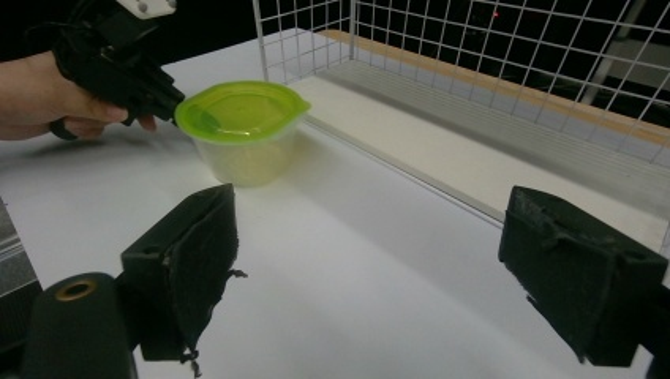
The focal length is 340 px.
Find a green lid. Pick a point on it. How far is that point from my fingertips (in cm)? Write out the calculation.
Where the fingertips would meet: pixel (361, 215), depth ≈ 11.2 cm
Green lid: pixel (240, 111), depth ≈ 33.4 cm
Ahead = object depth − fingertip depth = 33.4 − 11.2 = 22.2 cm
Right of the fingertips ≈ -9.9 cm
Down from the fingertips ≈ -8.5 cm
Straight-line distance = √(ahead² + right² + down²) = √(22.2² + (-9.9)² + (-8.5)²) = 25.8 cm
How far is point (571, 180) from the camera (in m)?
0.293
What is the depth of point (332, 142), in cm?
36.5
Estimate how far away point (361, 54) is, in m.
0.512
